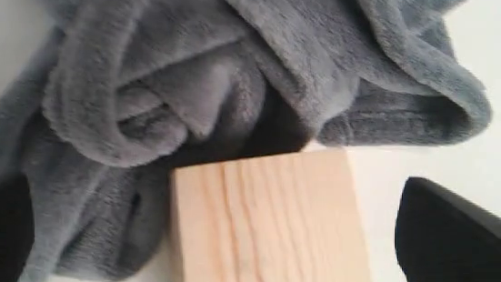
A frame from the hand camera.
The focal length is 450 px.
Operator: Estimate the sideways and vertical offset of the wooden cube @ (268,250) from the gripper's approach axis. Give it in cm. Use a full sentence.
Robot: To line the gripper up with the wooden cube @ (268,250) in its own frame, it should move 2.3 cm right and 4.5 cm down.
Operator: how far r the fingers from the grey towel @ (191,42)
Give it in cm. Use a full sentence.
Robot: From the end effector fingertips to the grey towel @ (191,42) it is 8.8 cm.
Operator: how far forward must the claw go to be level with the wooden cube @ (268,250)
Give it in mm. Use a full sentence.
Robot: The forward distance from the fingertips along the gripper's pointing direction to the wooden cube @ (268,250) is 49 mm.
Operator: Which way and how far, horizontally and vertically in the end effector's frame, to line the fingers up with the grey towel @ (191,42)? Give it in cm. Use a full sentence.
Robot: Aligning the claw with the grey towel @ (191,42) in the end effector's frame takes 0.8 cm left and 3.3 cm up.
